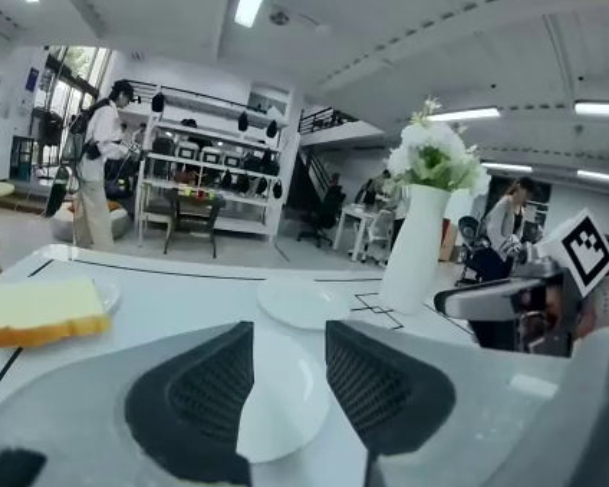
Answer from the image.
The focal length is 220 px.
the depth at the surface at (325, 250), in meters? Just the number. 3.555
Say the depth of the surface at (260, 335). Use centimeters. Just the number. 26.1
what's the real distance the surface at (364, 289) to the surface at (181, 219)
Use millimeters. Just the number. 2406
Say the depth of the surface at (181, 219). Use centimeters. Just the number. 227.3
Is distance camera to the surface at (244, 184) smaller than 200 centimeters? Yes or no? No.
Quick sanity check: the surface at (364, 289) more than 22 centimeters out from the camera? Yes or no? Yes.
